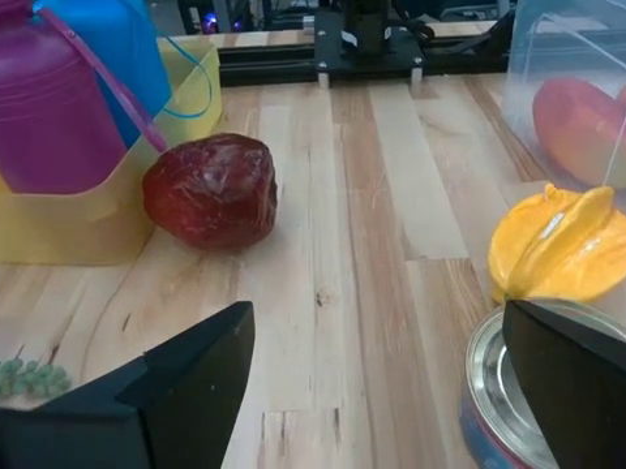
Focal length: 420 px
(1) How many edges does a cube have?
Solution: A cube has twelve edges.
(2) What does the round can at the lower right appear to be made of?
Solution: The can appears to be made of metal.
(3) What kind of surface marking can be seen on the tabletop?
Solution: The tabletop shows streaks of natural grain with a few dark knots and lines.
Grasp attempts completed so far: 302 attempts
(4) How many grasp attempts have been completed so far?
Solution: A total of 302 grasp attempts have been completed so far.
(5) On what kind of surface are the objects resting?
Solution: A light wooden tabletop
(6) Looking at this photo, what's the depth of pixel (x=110, y=20)? Tell me briefly.
Solution: I'd estimate 28.1 cm.
(7) Which is further off, pixel (x=5, y=444) or the yellow star-shaped fruit @ (x=565, y=244)? Tell me briefly.
Solution: The yellow star-shaped fruit @ (x=565, y=244) is further.
(8) what's the real distance the yellow star-shaped fruit @ (x=565, y=244) to pixel (x=290, y=239)
Tell me briefly.
Solution: Best guess: 17.7 cm.
